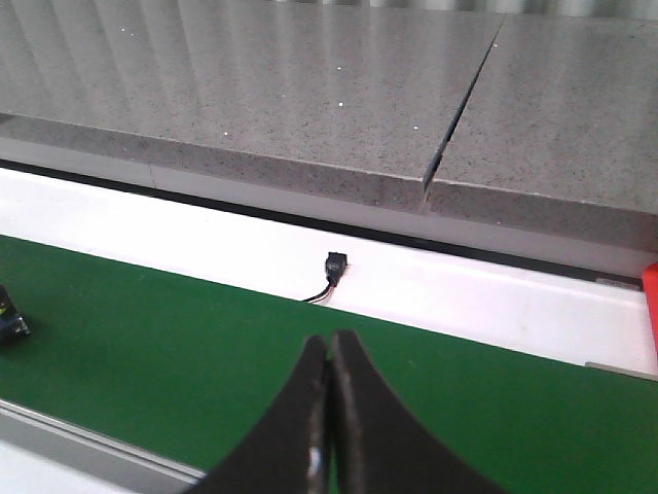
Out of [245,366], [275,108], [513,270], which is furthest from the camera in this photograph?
[275,108]

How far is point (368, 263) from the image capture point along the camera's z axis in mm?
546

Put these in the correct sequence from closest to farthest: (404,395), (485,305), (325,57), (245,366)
(404,395), (245,366), (485,305), (325,57)

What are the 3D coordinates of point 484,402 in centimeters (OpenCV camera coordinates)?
(10.2, 10.8, 32.8)

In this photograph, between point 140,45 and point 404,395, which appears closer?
point 404,395

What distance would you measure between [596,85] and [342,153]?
0.359 metres

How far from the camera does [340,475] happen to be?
95 mm

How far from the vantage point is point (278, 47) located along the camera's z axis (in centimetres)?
83.3

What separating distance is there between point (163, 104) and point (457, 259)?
16.75 inches

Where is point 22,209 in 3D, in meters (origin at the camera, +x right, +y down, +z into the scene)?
(-0.396, -0.034, 0.666)

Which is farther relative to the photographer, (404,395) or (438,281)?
(438,281)

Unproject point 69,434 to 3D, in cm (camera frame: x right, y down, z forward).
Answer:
(-17.1, 13.3, 34.1)

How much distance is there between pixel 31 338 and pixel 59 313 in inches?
1.10

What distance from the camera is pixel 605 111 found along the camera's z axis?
59.4 centimetres

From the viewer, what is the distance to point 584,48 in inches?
30.10

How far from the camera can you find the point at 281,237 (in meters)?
0.593

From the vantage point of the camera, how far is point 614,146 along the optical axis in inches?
20.76

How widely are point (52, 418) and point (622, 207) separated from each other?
1.557 ft

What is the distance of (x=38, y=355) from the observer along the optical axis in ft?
1.253

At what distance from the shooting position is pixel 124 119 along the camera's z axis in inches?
25.20

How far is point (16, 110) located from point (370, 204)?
49.9cm

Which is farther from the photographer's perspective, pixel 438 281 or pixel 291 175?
pixel 291 175

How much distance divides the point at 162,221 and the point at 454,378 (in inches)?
16.62
